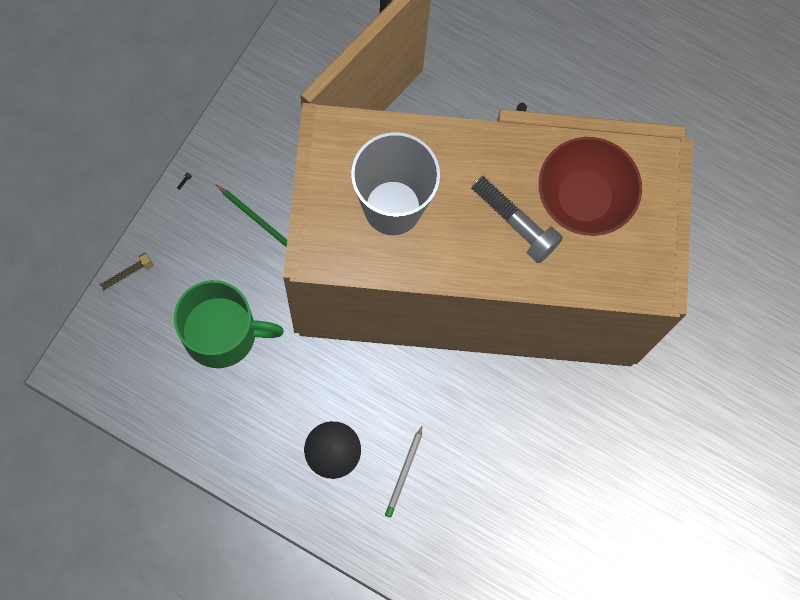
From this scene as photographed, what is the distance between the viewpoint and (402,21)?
153.1 cm

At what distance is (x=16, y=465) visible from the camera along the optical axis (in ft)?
8.228

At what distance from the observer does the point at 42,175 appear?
104.10 inches

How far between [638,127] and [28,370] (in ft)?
4.820

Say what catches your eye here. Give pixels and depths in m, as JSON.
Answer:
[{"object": "cup", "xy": [395, 181], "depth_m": 1.441}, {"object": "bolt", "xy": [128, 271], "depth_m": 1.668}]

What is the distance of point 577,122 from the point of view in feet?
4.820

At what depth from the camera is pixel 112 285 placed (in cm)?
166.8

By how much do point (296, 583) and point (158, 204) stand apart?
999 millimetres

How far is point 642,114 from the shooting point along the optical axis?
5.751 ft

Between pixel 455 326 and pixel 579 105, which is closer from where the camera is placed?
pixel 455 326

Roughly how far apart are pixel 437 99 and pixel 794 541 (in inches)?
27.34

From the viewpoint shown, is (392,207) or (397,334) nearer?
(392,207)

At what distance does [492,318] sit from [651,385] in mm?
279

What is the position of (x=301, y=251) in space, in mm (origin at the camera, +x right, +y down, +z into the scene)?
(-102, -50, 1425)

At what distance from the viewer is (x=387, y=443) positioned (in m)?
1.640

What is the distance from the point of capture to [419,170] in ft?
4.568

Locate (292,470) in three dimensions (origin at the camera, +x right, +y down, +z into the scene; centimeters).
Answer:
(-12.7, 20.2, 162.9)

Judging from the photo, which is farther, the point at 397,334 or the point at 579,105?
the point at 579,105
